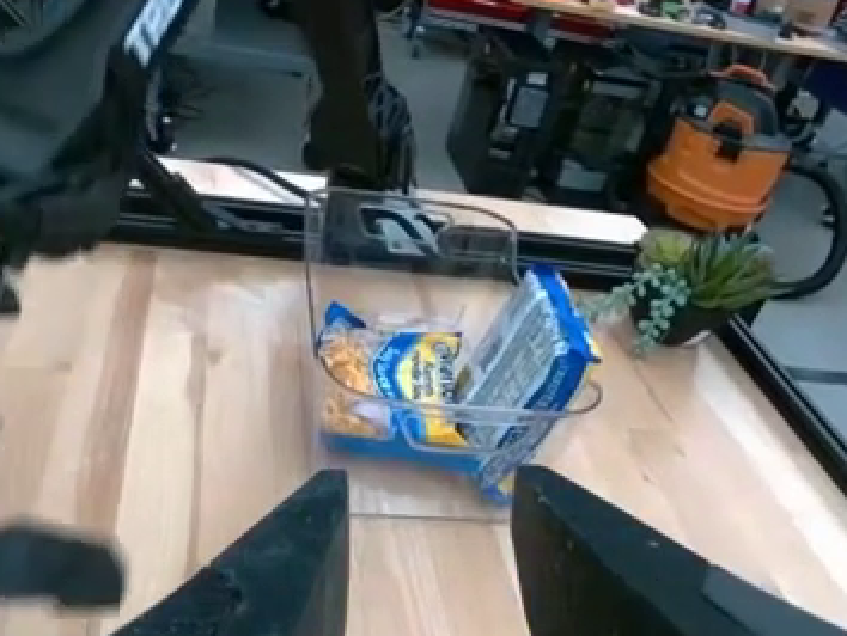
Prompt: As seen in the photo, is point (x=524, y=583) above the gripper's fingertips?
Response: No

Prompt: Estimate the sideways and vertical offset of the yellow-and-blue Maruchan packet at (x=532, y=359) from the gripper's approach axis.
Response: Right 99 millimetres; down 110 millimetres

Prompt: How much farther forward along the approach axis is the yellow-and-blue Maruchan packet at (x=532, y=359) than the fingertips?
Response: Roughly 355 millimetres

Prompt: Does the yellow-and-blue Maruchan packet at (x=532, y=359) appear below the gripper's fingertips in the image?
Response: No

